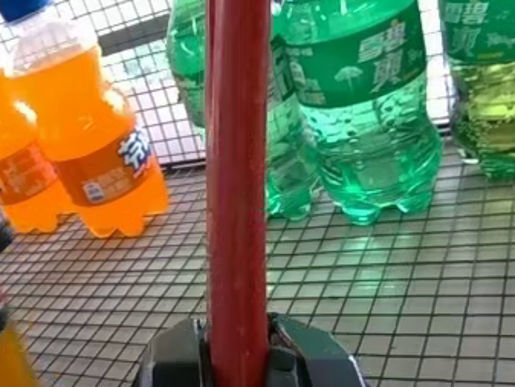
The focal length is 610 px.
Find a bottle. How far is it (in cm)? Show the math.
Pixel: (95, 144)
Endpoints: (39, 127), (114, 89)
Apparent size = √((114 - 39)² + (127 - 89)²) = 84 px
True size ≈ 5.1 cm
Depth = focal length · true size / apparent size = 610 · 5.1 / 84 = 37.0 cm
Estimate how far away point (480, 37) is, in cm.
25.9
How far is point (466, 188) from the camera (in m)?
0.305
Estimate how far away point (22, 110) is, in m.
0.421
